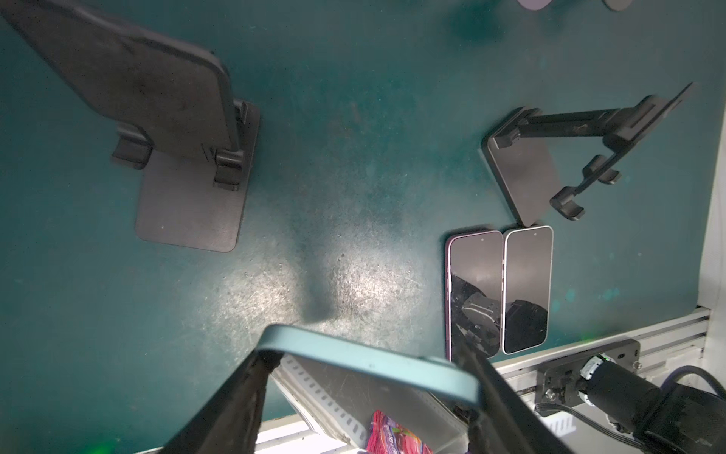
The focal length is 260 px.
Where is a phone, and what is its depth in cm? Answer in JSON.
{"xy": [528, 243], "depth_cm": 30.4}
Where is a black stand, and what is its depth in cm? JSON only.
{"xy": [515, 148], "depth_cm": 28.4}
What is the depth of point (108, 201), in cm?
19.0
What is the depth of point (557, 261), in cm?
33.2
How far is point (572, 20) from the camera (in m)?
0.293
